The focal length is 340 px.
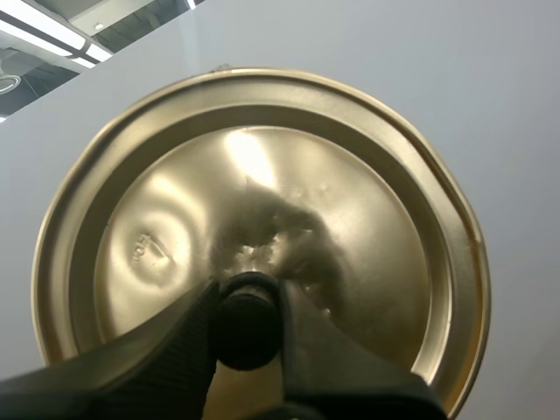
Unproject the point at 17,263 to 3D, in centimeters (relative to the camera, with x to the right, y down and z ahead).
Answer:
(-35.2, 7.8, 44.7)

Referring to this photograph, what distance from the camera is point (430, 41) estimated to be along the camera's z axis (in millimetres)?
392

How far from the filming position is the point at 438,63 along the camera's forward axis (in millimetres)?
390

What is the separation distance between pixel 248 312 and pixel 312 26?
0.387 m

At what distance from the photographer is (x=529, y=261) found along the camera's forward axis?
0.392 metres

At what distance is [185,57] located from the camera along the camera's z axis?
420mm

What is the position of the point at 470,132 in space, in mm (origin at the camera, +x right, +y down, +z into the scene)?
(211, -82, 384)

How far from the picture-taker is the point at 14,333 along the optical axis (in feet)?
1.487

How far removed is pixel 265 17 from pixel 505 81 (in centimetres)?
28.7

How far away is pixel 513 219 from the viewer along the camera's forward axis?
382 mm

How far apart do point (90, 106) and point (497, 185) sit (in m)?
0.500

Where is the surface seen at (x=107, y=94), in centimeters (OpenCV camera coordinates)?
(-22.5, -14.1, 43.0)

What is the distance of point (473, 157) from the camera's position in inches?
15.10

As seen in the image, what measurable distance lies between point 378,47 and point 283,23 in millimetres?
117

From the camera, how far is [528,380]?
0.431m

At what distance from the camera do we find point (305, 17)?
1.329 ft

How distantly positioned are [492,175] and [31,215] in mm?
573

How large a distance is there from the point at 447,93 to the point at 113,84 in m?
0.406
